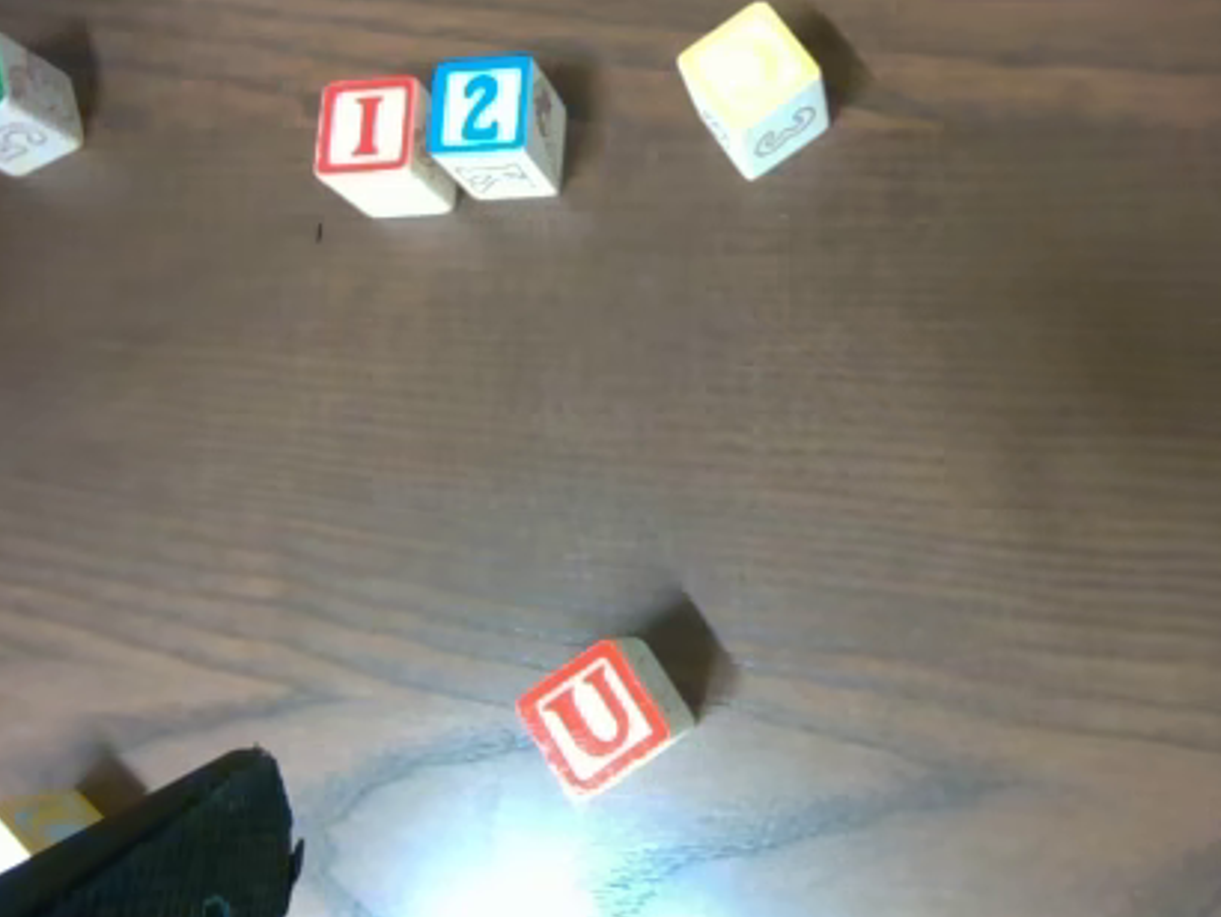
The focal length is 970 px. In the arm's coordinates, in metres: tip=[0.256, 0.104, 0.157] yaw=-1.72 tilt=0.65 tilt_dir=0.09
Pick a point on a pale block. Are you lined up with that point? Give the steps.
Pale block: pixel (498, 129)
Going straight down, the gripper lands at: (856, 722)
Gap right in the image: about -0.094 m
Gap up in the image: about 0.161 m
Image right, in the arm's axes = (cos(yaw), sin(yaw)) = (cos(-1.72), sin(-1.72)) = (-0.149, -0.989)
Image up, in the arm's axes = (-sin(yaw), cos(yaw)) = (0.989, -0.149)
Move = gap right * image right + gap up * image up = -0.094 * (-0.149, -0.989) + 0.161 * (0.989, -0.149) = (0.173, 0.069) m
Goal = tip + move = (0.256, 0.104) + (0.173, 0.069) = (0.429, 0.173) m
Length of the move = sqrt(0.173^2 + 0.069^2) = 0.186 m
Lined up (within 0.02 m)? 0.186 >= 0.02, so no
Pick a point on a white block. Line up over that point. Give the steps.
White block: pixel (379, 171)
Going straight down, the gripper lands at: (856, 722)
Gap right in the image: about -0.131 m
Gap up in the image: about 0.152 m
Image right, in the arm's axes = (cos(yaw), sin(yaw)) = (cos(-1.72), sin(-1.72)) = (-0.149, -0.989)
Image up, in the arm's axes = (-sin(yaw), cos(yaw)) = (0.989, -0.149)
Move = gap right * image right + gap up * image up = -0.131 * (-0.149, -0.989) + 0.152 * (0.989, -0.149) = (0.170, 0.107) m
Goal = tip + move = (0.256, 0.104) + (0.170, 0.107) = (0.426, 0.211) m
Length of the move = sqrt(0.170^2 + 0.107^2) = 0.201 m
Lined up before moving (within 0.02 m)? 0.201 >= 0.02, so no
